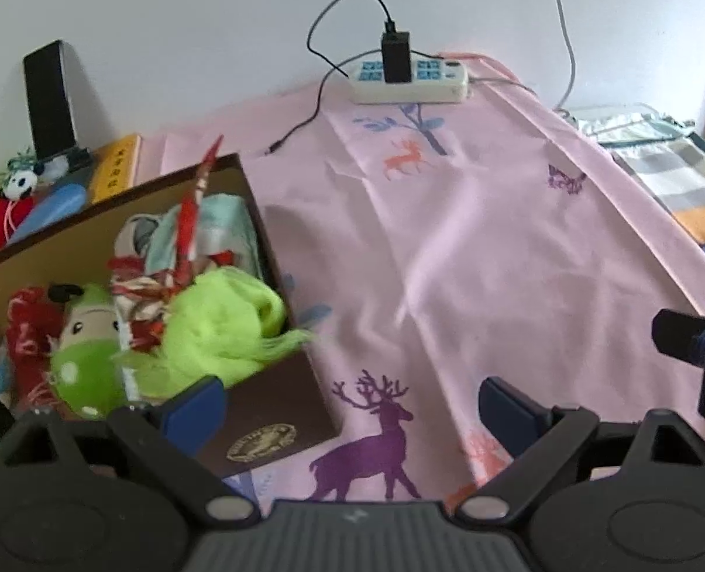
depth from camera for the pink cloth at pixel [463, 250]
Use cm. No need to be exact.
Answer: 38 cm
From this vantage point, how far off is point [87, 365]? Use cm. No need to be exact.
Answer: 26 cm
what depth is point [636, 100] at
Use cm. No need to be exact.
Answer: 83 cm
How distant is point [533, 390] from the pink cloth at pixel [463, 250]? Use cm. No need to be exact.
Answer: 14 cm
Looking at this photo, would you say point [86, 256] is nearer to the camera than point [233, 129]? (yes/no)
Answer: Yes
What's the distance from my viewpoint to point [533, 390]? Use cm. No need to be exact.
Answer: 29 cm
Work out how far point [351, 96] is from the camera's viewpoint. Use cm. No need to be exact.
Answer: 58 cm
